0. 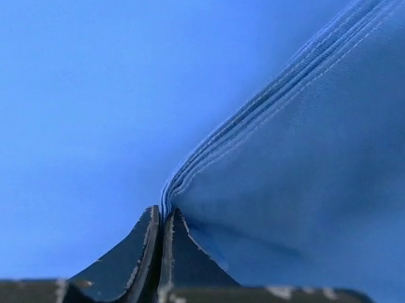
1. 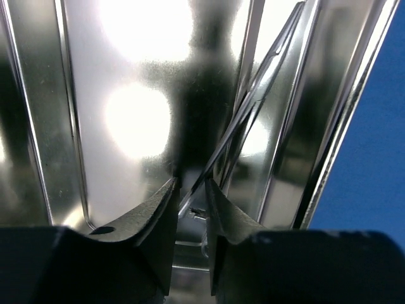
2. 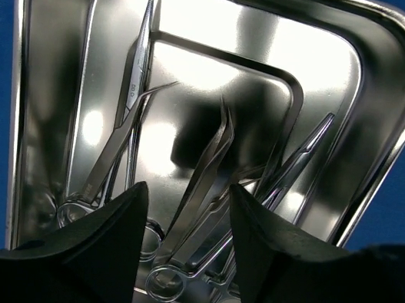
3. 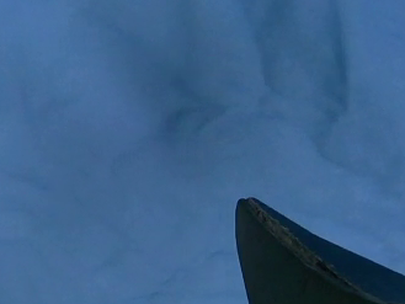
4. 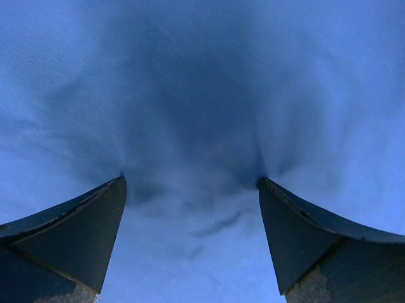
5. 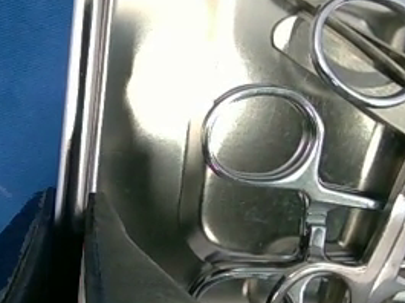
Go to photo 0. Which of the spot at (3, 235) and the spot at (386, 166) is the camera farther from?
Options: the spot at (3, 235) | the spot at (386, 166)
the spot at (3, 235)
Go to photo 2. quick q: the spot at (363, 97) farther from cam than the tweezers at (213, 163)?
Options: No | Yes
No
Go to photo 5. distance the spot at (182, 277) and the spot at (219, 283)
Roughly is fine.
10 mm
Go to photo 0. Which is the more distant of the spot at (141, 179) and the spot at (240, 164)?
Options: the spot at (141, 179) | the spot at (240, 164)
the spot at (141, 179)
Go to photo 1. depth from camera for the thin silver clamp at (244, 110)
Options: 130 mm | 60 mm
130 mm
